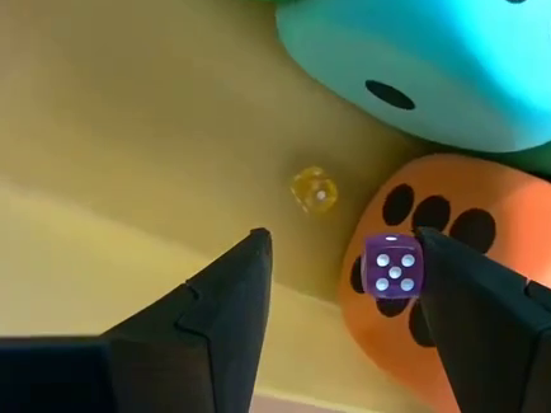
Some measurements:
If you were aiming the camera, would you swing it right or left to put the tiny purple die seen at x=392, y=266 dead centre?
right

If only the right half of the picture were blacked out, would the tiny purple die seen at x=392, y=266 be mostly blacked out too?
yes

